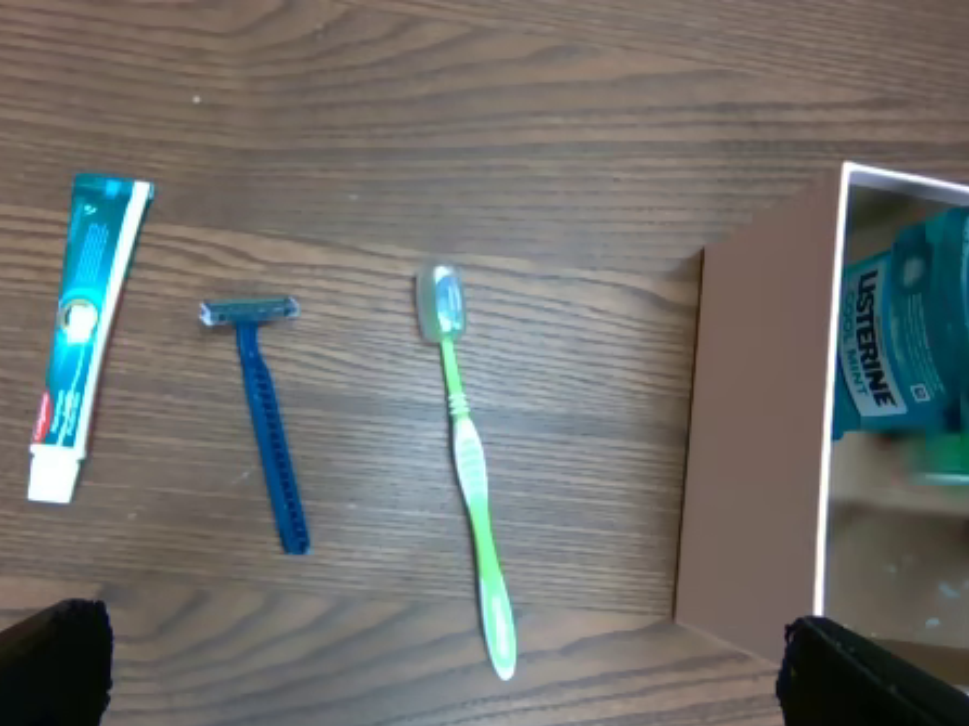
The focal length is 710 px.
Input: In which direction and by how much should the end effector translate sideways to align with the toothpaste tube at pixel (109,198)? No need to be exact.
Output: Close to 6in left.
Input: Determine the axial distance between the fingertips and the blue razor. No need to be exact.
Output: 9in more.
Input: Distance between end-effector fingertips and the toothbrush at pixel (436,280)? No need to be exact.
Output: The fingertips are 9in from the toothbrush.
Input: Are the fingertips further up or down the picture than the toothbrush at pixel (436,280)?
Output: In the picture, the fingertips appear further down.
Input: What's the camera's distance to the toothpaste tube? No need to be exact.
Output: I'd estimate 12in.
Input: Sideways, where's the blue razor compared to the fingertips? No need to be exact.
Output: Just about 3in left.
